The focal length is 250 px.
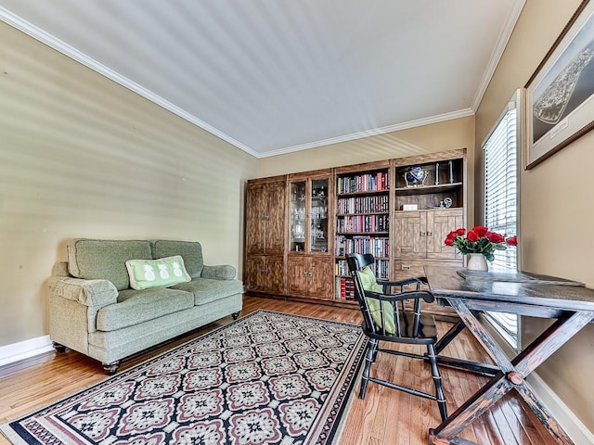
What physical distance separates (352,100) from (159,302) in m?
3.01

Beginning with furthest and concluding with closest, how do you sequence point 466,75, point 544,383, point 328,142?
point 328,142 → point 466,75 → point 544,383

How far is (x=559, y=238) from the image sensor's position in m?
1.35

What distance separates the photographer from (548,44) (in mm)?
1496

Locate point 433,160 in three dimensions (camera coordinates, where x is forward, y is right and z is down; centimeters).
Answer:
(313, 170, -76)

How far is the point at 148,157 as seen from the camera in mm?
3037

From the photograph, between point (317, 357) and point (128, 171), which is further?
point (128, 171)

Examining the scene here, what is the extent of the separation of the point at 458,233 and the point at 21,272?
355cm

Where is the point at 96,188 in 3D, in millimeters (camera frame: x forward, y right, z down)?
(2553, -2030, -342)

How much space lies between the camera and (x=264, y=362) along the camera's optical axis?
6.40 feet

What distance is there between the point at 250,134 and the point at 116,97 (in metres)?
1.85

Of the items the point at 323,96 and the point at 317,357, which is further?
the point at 323,96

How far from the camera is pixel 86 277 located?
2164 mm

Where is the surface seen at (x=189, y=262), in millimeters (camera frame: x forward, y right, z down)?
(3143, -1333, 502)

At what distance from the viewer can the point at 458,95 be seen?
9.75 ft

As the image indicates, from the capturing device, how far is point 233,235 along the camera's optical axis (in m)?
4.34

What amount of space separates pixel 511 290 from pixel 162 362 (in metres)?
2.27

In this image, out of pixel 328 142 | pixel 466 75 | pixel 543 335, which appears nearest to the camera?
pixel 543 335

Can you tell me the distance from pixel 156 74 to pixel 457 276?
332cm

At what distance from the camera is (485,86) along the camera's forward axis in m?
2.72

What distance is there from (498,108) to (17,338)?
458 centimetres

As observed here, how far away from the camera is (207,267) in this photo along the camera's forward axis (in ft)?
10.7

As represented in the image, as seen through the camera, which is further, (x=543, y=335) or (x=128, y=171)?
(x=128, y=171)
